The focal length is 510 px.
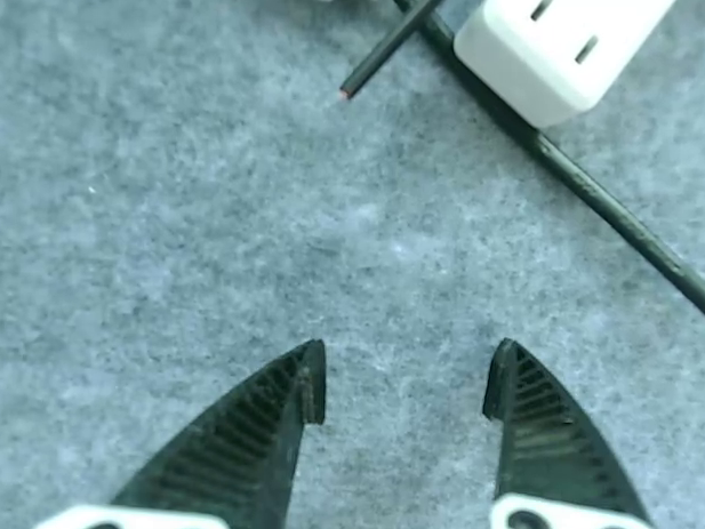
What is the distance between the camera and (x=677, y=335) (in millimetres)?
144

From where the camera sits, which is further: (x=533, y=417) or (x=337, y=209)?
(x=337, y=209)

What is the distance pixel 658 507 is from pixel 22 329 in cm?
18.6

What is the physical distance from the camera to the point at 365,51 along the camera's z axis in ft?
0.459

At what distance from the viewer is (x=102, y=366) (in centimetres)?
14.4

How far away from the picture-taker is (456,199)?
0.143 metres

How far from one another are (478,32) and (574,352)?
0.294 feet

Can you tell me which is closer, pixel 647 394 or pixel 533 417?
pixel 533 417

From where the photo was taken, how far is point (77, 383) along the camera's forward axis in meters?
0.145

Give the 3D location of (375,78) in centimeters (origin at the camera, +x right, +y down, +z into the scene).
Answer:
(0.6, -5.1, 14.0)

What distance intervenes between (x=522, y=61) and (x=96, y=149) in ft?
0.366

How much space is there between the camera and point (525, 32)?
0.115 metres

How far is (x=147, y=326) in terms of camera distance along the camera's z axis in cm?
14.4

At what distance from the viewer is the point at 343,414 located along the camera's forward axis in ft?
0.480

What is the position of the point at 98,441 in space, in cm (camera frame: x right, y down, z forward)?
(-7.0, 4.9, 14.6)

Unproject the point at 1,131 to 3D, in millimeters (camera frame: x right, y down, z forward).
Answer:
(-93, -35, 140)

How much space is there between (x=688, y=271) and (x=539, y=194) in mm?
43

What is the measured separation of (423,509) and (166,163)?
0.121 meters

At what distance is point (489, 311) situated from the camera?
144 mm
